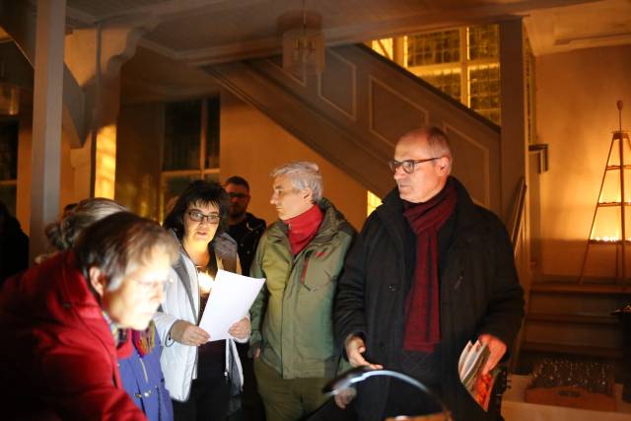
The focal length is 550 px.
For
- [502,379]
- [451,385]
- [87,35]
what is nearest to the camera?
[451,385]

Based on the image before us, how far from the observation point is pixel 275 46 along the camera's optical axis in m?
5.20

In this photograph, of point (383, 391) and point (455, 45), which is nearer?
point (383, 391)

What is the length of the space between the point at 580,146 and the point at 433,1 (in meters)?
2.77

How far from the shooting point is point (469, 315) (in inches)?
73.6

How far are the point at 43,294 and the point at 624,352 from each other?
334 cm

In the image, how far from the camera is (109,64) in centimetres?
456

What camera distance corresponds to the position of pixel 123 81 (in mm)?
7434

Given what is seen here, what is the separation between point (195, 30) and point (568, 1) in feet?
10.3

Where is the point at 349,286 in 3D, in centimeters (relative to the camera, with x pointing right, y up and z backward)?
(13, -29, -210)

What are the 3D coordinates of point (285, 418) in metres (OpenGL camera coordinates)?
(-0.12, -0.86, -2.28)

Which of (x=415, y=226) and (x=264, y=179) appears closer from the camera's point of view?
(x=415, y=226)

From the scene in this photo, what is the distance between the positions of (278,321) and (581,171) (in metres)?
4.91

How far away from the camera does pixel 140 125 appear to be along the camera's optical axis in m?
8.44

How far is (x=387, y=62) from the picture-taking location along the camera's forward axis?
4949 millimetres

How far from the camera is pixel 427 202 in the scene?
2039 mm

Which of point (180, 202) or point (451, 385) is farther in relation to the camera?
point (180, 202)

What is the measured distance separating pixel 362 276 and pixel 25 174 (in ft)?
24.0

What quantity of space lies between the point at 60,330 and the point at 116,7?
4.01 meters

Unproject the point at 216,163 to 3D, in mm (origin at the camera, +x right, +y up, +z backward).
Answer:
(-1477, 705, -8195)

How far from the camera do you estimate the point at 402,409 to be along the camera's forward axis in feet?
6.38

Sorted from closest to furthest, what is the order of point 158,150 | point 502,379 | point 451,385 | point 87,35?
point 451,385 → point 502,379 → point 87,35 → point 158,150

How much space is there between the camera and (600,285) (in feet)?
17.7
